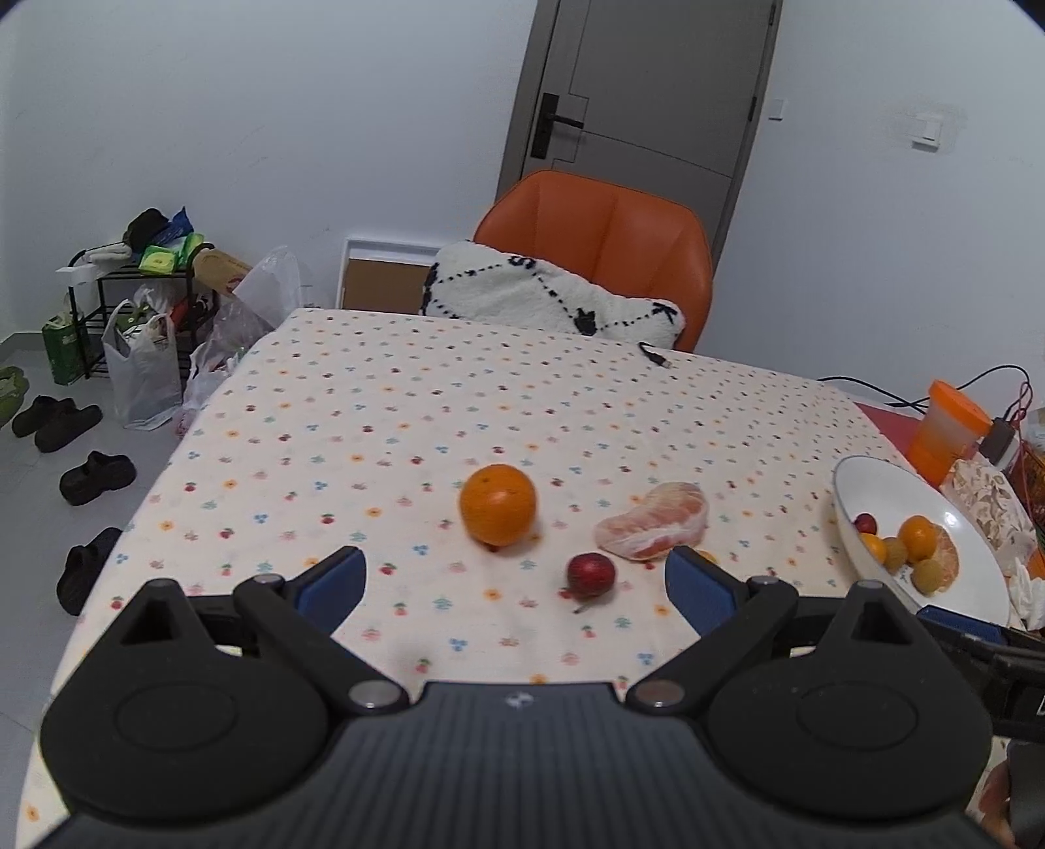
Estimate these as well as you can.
Prompt: Is the small red fruit at (590, 573)'s width under 2.3 inches?
Response: Yes

Prompt: For the white plate at (869, 487) and the white cushion at (549, 294), whose distance to the camera is larger?
Response: The white cushion

Prompt: Which is the more faraway one, the orange chair at (608, 242) or the rack at (189, 292)?
Response: The rack

Prompt: which one closer to camera, the small red fruit at (590, 573) or the peeled pomelo segment at (655, 531)?
Response: The small red fruit

